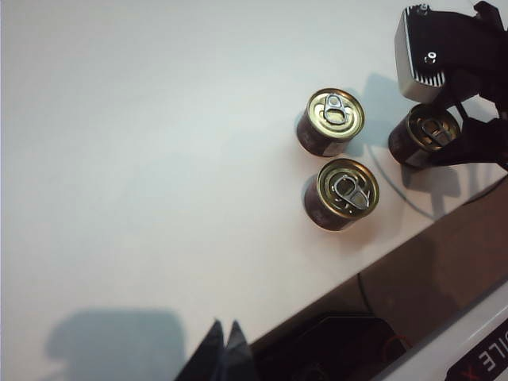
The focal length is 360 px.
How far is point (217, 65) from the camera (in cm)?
36.3
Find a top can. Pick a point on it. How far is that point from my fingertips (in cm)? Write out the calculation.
Where the fingertips would meet: at (225, 335), depth ≈ 9.5 cm
Top can: at (336, 113), depth ≈ 32.2 cm
Ahead = object depth − fingertip depth = 32.2 − 9.5 = 22.7 cm
Right of the fingertips ≈ 7.7 cm
Down from the fingertips ≈ -10.8 cm
Distance = √(ahead² + right² + down²) = √(22.7² + 7.7² + (-10.8)²) = 26.3 cm
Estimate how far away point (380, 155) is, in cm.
35.9
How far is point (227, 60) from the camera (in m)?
0.368
